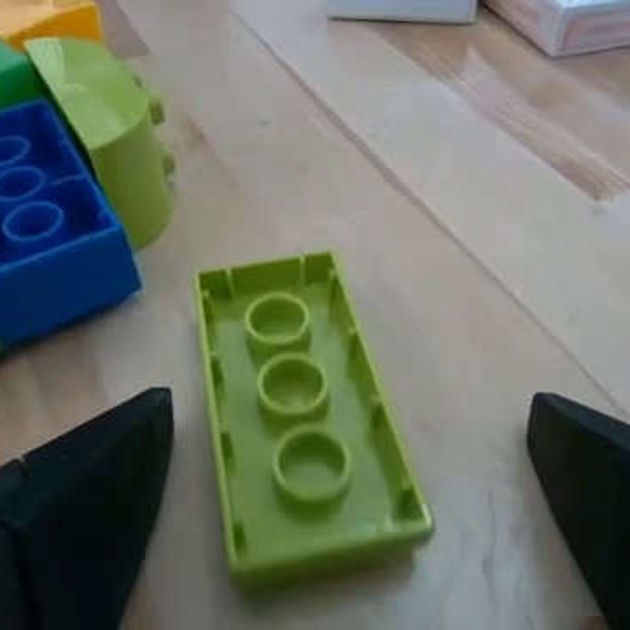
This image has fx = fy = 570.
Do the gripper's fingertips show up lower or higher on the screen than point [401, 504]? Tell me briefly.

In the image, the gripper's fingertips appear higher than point [401, 504].

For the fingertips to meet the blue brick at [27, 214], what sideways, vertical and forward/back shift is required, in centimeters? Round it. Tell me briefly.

Should be 7 cm left, 3 cm up and 2 cm forward.

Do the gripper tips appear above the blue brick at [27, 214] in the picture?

No.

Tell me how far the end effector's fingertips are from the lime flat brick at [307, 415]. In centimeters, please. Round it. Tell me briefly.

Something like 1 cm.

